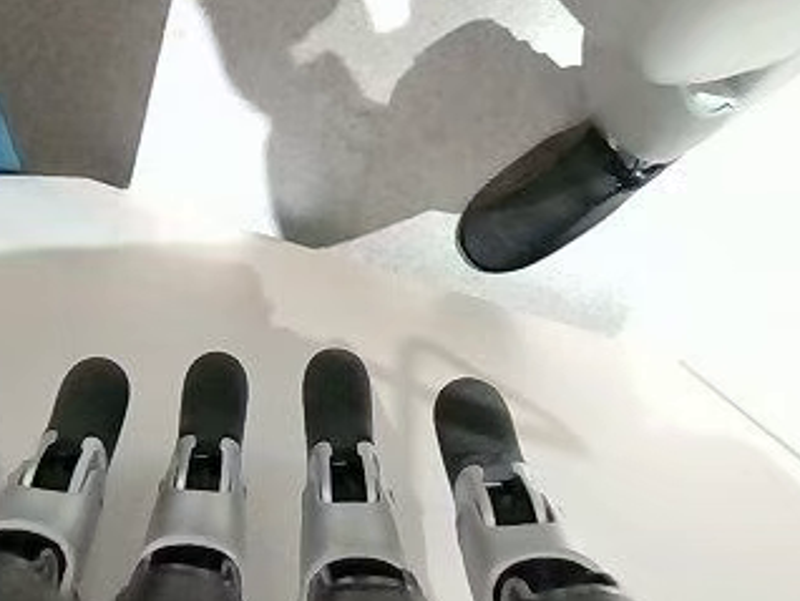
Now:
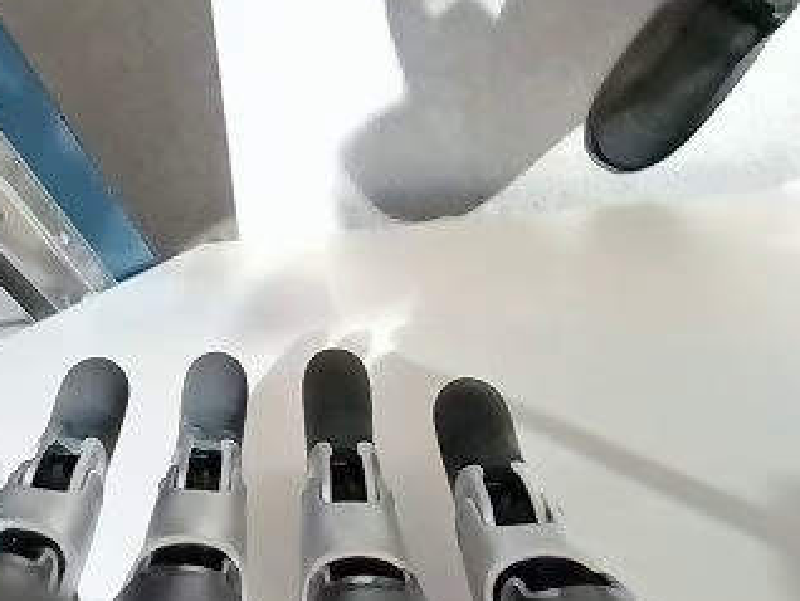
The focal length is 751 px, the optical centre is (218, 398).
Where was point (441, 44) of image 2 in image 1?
[362, 85]
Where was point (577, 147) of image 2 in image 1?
[448, 230]
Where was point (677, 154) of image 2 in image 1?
[527, 269]
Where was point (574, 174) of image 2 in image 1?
[436, 253]
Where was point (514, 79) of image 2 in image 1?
[416, 146]
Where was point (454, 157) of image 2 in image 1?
[343, 194]
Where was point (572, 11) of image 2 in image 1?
[483, 106]
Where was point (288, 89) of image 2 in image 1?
[222, 70]
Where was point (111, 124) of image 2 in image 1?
[49, 33]
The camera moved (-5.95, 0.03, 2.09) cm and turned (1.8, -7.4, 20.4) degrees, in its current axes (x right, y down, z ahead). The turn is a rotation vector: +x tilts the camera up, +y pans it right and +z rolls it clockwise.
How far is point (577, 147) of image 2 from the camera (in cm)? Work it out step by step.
In image 1: (448, 230)
Lens distortion: small
With the camera's turn undone = (448, 230) rotated by (-1.8, 7.4, -20.4) degrees = (481, 158)
Parallax in x = 481 - 577 = -96 px
Pixels from centre = 481 - 218 = 263 px
Depth = (focal length * move right - pixels from centre * move ahead) / parallax = (751 * (-5.95) - 263 * 2.09) / (-96) = (-4468.45 - 549.67) / (-96) = -5018.12 / (-96) = 52.3 cm
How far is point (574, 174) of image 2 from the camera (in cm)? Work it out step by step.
In image 1: (436, 253)
Lens distortion: small
With the camera's turn undone = (436, 253) rotated by (-1.8, 7.4, -20.4) degrees = (478, 185)
Parallax in x = 478 - 574 = -96 px
Pixels from centre = 478 - 218 = 260 px
Depth = (focal length * move right - pixels from centre * move ahead) / parallax = (751 * (-5.95) - 260 * 2.09) / (-96) = (-4468.45 - 543.4) / (-96) = -5011.85 / (-96) = 52.2 cm
